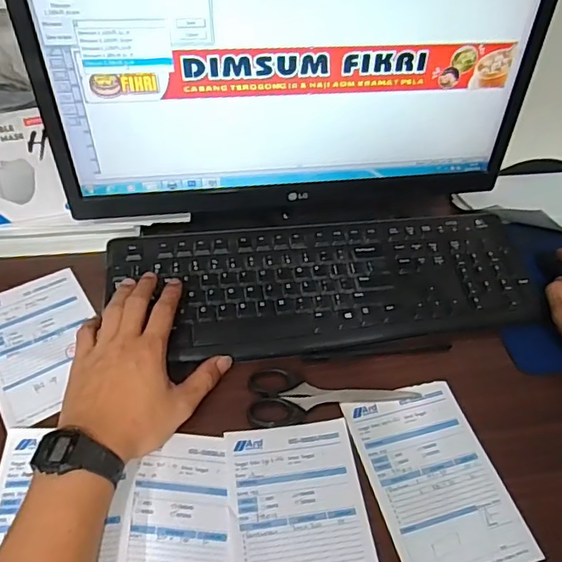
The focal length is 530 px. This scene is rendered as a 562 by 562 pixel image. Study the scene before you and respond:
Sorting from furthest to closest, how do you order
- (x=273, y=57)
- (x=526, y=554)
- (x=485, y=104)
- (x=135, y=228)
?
(x=135, y=228)
(x=485, y=104)
(x=273, y=57)
(x=526, y=554)

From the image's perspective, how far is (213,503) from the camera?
408 millimetres

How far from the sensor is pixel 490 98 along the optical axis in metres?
0.501

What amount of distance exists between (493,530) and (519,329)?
0.200 m

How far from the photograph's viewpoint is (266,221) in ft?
2.048

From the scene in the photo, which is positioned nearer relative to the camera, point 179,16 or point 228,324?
point 179,16

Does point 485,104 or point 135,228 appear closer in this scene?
point 485,104

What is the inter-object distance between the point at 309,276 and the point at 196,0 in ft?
0.872

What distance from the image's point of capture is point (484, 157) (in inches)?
21.39

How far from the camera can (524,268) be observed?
56.7 cm

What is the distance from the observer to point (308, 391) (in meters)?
0.476

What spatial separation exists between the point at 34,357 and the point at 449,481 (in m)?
0.385

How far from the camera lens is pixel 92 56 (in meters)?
0.424

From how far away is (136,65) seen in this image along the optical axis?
17.04 inches

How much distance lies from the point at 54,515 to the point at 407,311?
346 millimetres

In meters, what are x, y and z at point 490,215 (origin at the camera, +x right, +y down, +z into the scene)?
(0.248, -0.078, 0.616)

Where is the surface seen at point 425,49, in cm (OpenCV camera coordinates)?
(12.6, -20.2, 45.9)

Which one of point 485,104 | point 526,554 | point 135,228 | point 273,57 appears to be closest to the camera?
point 526,554

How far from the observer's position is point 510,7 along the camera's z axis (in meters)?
0.466

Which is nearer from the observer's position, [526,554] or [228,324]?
[526,554]

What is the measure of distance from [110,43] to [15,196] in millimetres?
197

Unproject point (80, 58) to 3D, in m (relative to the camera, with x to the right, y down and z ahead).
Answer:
(-0.156, -0.173, 0.423)

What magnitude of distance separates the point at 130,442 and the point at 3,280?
268 mm
